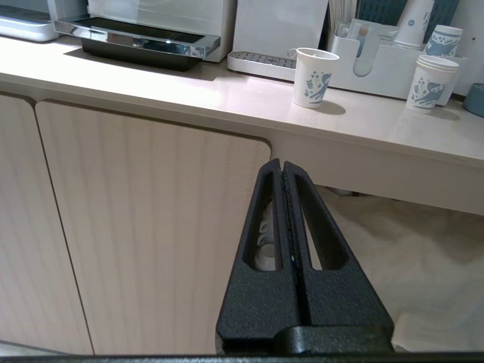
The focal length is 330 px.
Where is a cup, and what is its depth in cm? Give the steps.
Location: (435, 71)
Edges: (413, 80), (445, 89)
Size in the image = √((445 - 413)² + (89 - 80)²) = 33 px
True size ≈ 6.2 cm
Depth = focal length × true size / size in the image = 330 × 6.2 / 33 = 62.0 cm
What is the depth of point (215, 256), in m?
0.696
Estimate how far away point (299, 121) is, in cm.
53.7
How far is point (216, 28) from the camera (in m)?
0.707
